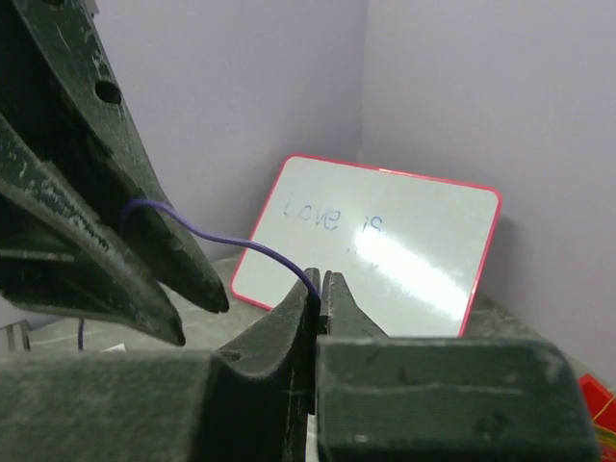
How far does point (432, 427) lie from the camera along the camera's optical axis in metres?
0.030

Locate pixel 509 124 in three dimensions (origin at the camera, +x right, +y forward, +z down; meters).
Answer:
(0.315, 0.627, -0.166)

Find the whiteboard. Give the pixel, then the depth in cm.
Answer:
(377, 250), 68.4 cm

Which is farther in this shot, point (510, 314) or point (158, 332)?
point (510, 314)

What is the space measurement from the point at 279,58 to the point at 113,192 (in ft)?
2.246

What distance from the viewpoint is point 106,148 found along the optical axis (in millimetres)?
135

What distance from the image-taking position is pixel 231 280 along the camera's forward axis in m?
0.784

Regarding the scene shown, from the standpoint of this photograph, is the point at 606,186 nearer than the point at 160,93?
Yes

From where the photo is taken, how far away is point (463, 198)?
2.135 ft

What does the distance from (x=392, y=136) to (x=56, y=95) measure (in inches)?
30.94

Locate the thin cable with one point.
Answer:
(214,237)

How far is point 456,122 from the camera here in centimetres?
71.3

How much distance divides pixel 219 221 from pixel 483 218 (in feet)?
1.646

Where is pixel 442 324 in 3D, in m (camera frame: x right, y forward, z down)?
(0.197, 0.598, 0.137)

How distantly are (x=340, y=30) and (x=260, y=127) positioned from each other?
243mm

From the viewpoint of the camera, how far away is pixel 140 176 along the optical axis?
0.448ft

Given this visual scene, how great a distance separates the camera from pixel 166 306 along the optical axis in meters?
0.123

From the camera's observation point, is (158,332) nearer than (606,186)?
Yes

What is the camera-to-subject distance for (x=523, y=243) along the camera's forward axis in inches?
26.39
